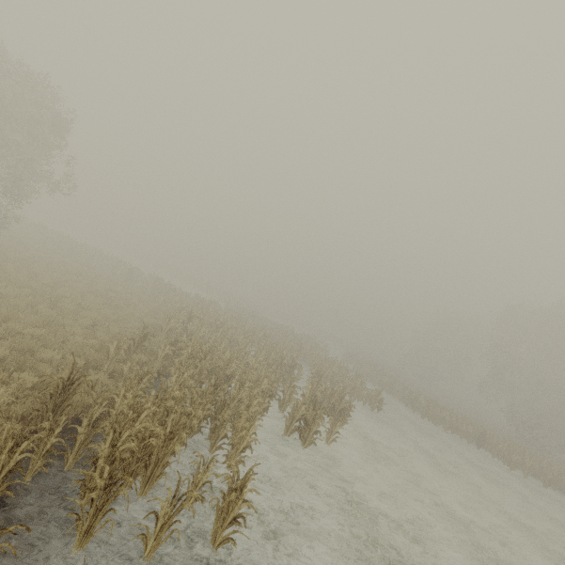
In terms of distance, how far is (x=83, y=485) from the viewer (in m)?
5.63

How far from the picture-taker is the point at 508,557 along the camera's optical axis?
10937 mm

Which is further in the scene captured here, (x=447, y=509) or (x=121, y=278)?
(x=121, y=278)

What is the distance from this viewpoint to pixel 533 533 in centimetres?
1381

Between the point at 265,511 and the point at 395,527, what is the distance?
16.0ft

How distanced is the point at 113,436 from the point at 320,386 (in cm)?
1094

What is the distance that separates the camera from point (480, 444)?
25.4 metres

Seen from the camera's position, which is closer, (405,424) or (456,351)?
(405,424)

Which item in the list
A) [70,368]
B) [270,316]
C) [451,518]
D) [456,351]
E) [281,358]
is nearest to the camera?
[70,368]

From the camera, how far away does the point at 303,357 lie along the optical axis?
3309 centimetres

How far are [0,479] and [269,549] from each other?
5.31m

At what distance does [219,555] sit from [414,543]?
6.72 metres

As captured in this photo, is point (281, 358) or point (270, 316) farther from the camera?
point (270, 316)

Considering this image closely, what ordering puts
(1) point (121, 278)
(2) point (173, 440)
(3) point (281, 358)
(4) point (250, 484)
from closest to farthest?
1. (2) point (173, 440)
2. (4) point (250, 484)
3. (3) point (281, 358)
4. (1) point (121, 278)

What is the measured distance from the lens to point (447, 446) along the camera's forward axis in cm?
2236

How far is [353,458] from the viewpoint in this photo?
43.8 feet

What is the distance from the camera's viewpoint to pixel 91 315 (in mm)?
14396

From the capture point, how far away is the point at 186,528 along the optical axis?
6254 millimetres

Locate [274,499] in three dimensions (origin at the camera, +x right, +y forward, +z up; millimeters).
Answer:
(-227, 8367, -5950)

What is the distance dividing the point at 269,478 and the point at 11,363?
788 cm

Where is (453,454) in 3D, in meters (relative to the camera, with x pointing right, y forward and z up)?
(11.82, 20.87, -11.88)

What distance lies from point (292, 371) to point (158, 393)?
40.4 feet
